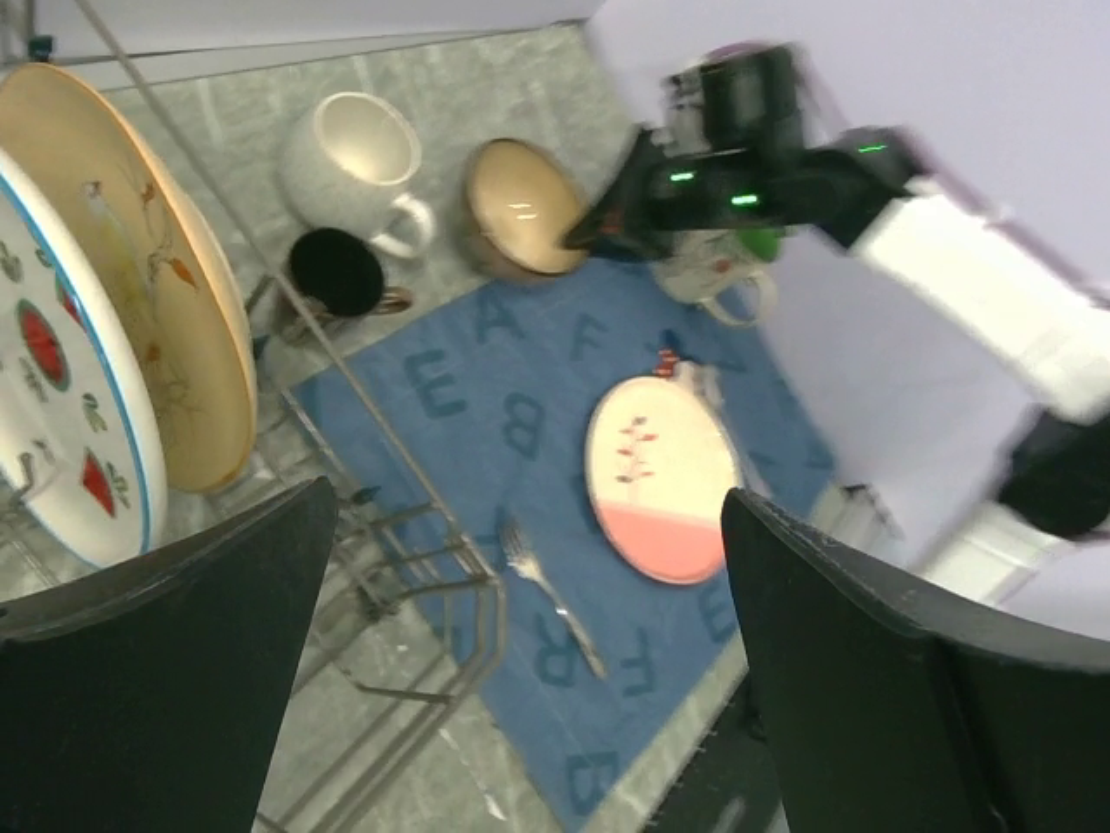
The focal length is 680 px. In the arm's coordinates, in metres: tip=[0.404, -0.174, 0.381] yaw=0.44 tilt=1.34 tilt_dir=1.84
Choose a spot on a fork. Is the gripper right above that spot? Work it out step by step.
Fork: pixel (517, 550)
Going straight down, the gripper lands at: (216, 632)
Error right in the picture ≈ 0.218 m
Error up in the picture ≈ 0.080 m
Picture right, in the arm's axes = (cos(yaw), sin(yaw)) = (cos(0.44), sin(0.44)) = (0.905, 0.426)
Picture up, in the arm's axes = (-sin(yaw), cos(yaw)) = (-0.426, 0.905)
Move = error right * picture right + error up * picture up = 0.218 * (0.905, 0.426) + 0.080 * (-0.426, 0.905) = (0.163, 0.165) m
New position = tip + move = (0.404, -0.174) + (0.163, 0.165) = (0.567, -0.009) m
Length of the move = sqrt(0.163^2 + 0.165^2) = 0.232 m
Lined up (within 0.02 m)? 0.232 >= 0.02, so no
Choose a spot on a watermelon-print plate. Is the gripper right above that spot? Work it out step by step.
Watermelon-print plate: pixel (78, 429)
Going straight down, the gripper lands at: (216, 632)
Error right in the picture ≈ -0.095 m
Error up in the picture ≈ 0.072 m
Picture right, in the arm's axes = (cos(yaw), sin(yaw)) = (cos(0.44), sin(0.44)) = (0.905, 0.426)
Picture up, in the arm's axes = (-sin(yaw), cos(yaw)) = (-0.426, 0.905)
Move = error right * picture right + error up * picture up = -0.095 * (0.905, 0.426) + 0.072 * (-0.426, 0.905) = (-0.117, 0.025) m
New position = tip + move = (0.404, -0.174) + (-0.117, 0.025) = (0.287, -0.149) m
Length of the move = sqrt((-0.117)^2 + 0.025^2) = 0.120 m
Lined up (within 0.02 m)? 0.120 >= 0.02, so no
